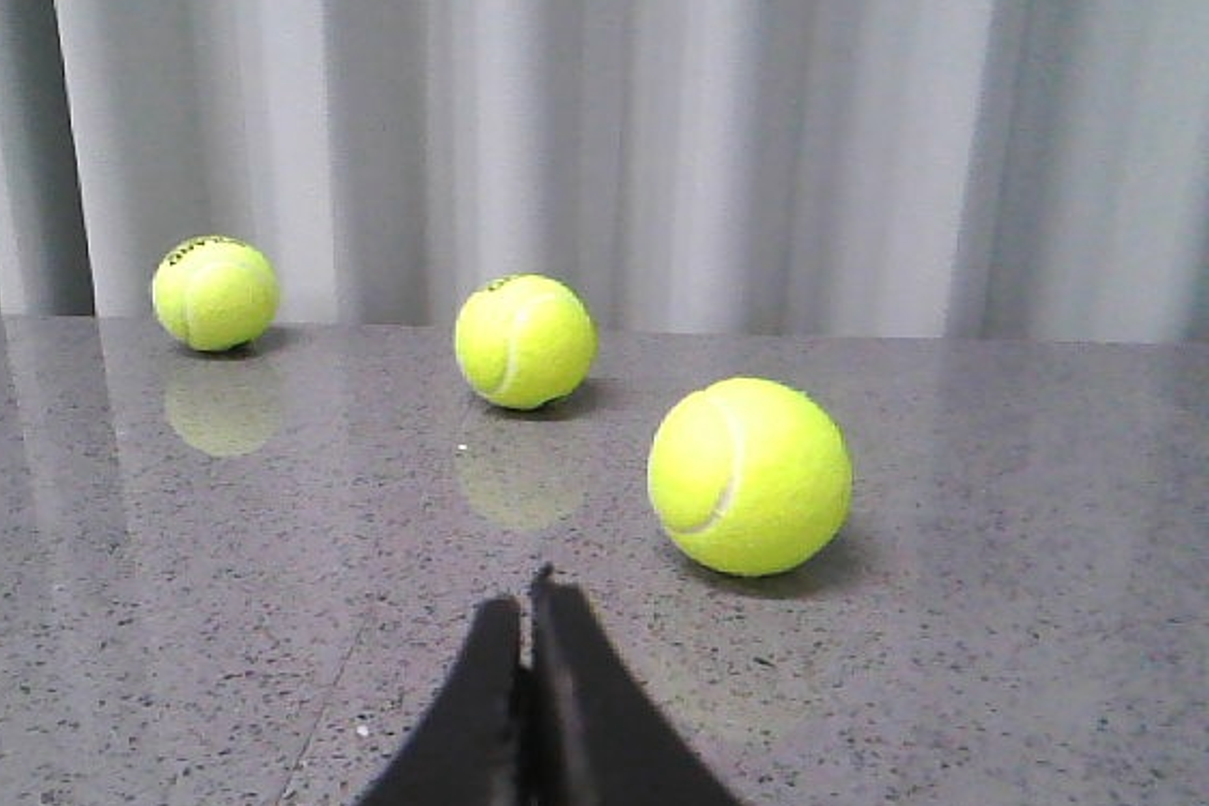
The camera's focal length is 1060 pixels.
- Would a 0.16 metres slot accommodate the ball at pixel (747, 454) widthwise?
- Yes.
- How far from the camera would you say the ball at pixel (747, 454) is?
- Roughly 33.4 centimetres from the viewpoint.
